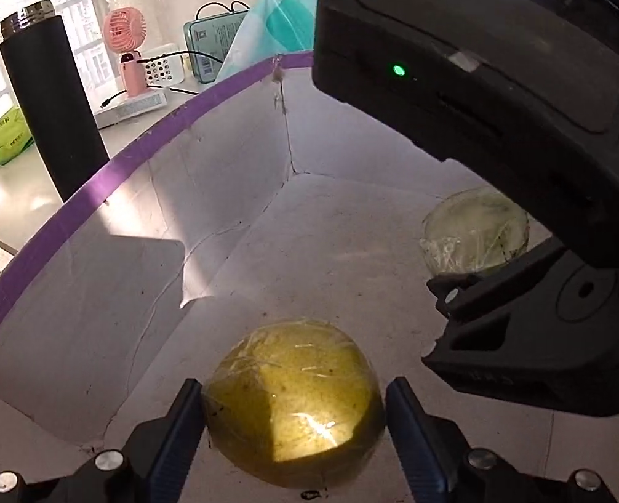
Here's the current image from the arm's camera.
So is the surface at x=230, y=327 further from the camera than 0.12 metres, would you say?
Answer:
Yes
